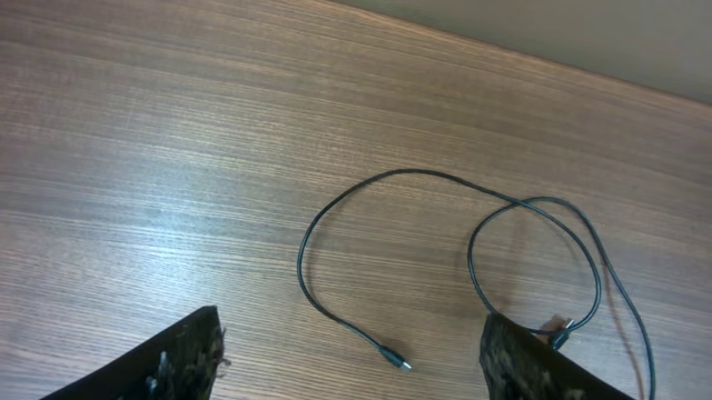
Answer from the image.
From the camera's viewpoint, the farther of pixel x=165, y=333 and pixel x=61, y=147 is pixel x=61, y=147.
The range from the camera to pixel x=576, y=189 is 14 inches.
The range from the camera to pixel x=156, y=101 is 13 inches.
Looking at pixel x=110, y=201 and pixel x=504, y=136, the one further back is pixel x=504, y=136.
Pixel x=413, y=163 sits 13 inches from the camera.
The straight-line distance between pixel x=165, y=333 and pixel x=413, y=163 is 11 inches.
